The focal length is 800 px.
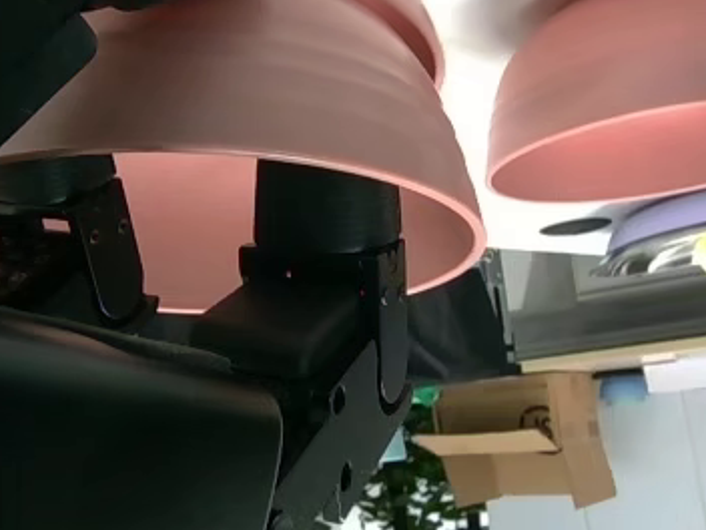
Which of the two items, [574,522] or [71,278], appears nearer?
[71,278]

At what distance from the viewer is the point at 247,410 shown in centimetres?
8.4

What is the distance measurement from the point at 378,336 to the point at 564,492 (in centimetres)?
182.1

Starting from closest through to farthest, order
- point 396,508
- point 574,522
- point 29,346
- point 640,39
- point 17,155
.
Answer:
point 29,346, point 17,155, point 640,39, point 574,522, point 396,508

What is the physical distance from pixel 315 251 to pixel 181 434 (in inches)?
2.23

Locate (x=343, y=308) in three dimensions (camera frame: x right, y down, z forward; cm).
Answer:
(-0.2, 0.6, 12.3)

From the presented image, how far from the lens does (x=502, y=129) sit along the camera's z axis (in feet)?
0.854

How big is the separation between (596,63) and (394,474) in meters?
3.360

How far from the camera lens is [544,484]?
6.065ft

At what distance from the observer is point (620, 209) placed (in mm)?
569

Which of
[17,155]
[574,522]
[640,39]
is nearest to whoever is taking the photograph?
[17,155]

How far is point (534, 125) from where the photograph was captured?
0.796ft

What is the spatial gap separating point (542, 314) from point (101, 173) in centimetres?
173.4

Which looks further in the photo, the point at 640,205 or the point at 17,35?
the point at 640,205

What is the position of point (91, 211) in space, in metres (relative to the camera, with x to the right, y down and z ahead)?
(-0.042, -0.008, 0.123)

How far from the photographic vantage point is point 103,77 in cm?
11.3

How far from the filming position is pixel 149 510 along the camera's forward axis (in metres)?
0.074

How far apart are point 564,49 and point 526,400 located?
160.7cm

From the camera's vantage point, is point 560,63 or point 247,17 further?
point 560,63

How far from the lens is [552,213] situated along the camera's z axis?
22.35 inches

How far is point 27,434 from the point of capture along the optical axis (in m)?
0.064

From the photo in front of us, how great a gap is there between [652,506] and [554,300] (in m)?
0.556

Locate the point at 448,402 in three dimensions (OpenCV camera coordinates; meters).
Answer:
(0.216, 0.312, 1.883)
